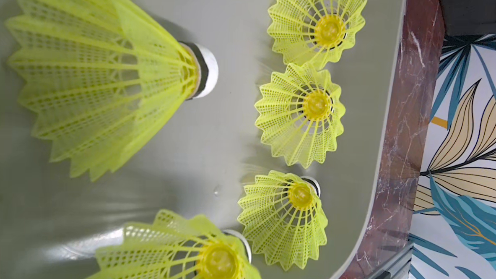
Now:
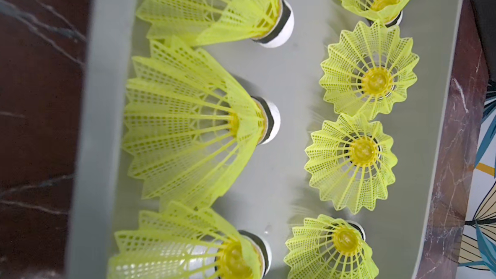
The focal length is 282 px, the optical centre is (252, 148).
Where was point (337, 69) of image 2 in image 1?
[287, 16]
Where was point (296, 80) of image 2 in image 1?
[240, 27]
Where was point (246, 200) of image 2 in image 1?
[192, 161]
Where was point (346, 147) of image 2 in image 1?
[300, 102]
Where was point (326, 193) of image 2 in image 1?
[278, 149]
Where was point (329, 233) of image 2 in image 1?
[284, 190]
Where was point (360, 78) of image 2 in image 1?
[313, 27]
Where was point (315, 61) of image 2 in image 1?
[261, 7]
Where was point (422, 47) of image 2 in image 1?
out of view
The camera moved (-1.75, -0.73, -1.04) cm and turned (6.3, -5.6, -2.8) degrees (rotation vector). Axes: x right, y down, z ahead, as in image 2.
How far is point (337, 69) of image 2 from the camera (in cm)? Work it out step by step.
Match in image 1: (287, 16)
Lens distortion: small, but non-square pixels can throw off triangulation
Depth by eye ≈ 22.4 cm
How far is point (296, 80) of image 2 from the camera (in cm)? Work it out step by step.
Match in image 1: (240, 27)
Lens distortion: small, but non-square pixels can throw off triangulation
Depth by eye ≈ 19.7 cm
